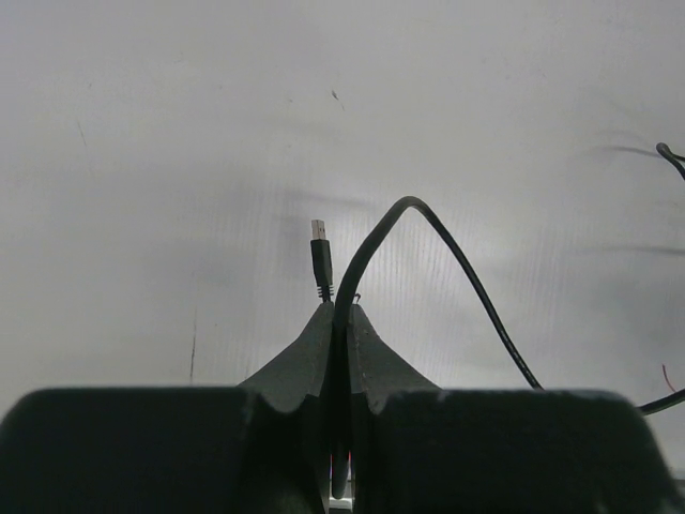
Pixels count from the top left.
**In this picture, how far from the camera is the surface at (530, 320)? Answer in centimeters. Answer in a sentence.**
Looking through the camera, the surface at (530, 320) is about 33.7 centimeters away.

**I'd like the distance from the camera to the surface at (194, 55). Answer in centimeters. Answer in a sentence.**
The surface at (194, 55) sits 30.1 centimeters from the camera.

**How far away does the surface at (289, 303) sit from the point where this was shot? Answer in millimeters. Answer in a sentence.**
From the lens, the surface at (289, 303) is about 319 millimeters away.

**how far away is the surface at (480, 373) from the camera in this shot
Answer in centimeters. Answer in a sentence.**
The surface at (480, 373) is at a depth of 33.7 centimeters.

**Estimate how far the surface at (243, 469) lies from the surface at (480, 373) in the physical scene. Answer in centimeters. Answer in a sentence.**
The 3D distance between the surface at (480, 373) and the surface at (243, 469) comes to 33.1 centimeters.

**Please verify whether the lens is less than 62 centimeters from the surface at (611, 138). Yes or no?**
Yes

